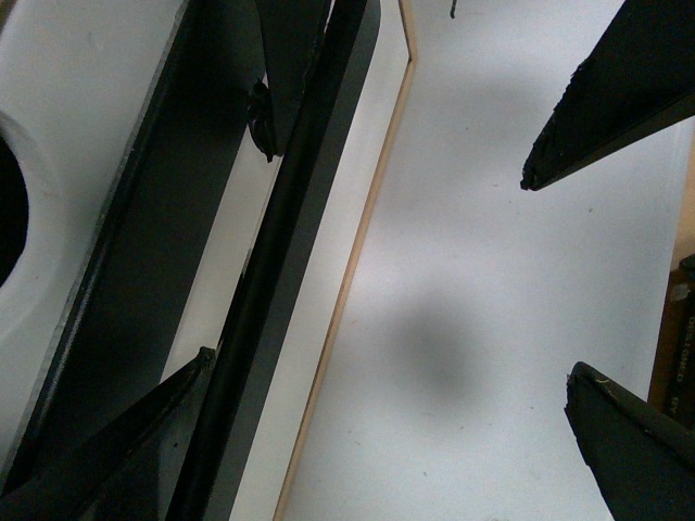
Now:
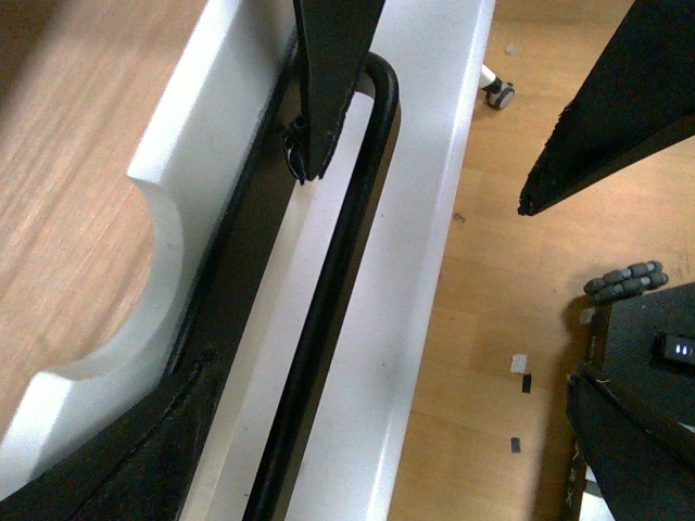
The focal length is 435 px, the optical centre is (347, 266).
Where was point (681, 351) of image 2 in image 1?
out of view
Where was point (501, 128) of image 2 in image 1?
hidden
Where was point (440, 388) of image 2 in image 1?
hidden
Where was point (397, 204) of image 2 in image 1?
[604, 193]
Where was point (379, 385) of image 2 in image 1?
hidden
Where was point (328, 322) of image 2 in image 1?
moved
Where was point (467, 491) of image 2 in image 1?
hidden
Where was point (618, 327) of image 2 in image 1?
out of view
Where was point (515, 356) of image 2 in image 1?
hidden
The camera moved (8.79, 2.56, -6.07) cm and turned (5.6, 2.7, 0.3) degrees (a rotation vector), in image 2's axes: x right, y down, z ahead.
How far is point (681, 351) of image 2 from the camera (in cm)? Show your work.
Same point in image 1: out of view, so can't triangulate
Depth by eye ≈ 71.6 cm
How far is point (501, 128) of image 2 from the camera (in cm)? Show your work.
Same point in image 1: hidden, so can't triangulate
Depth by eye ≈ 104.6 cm
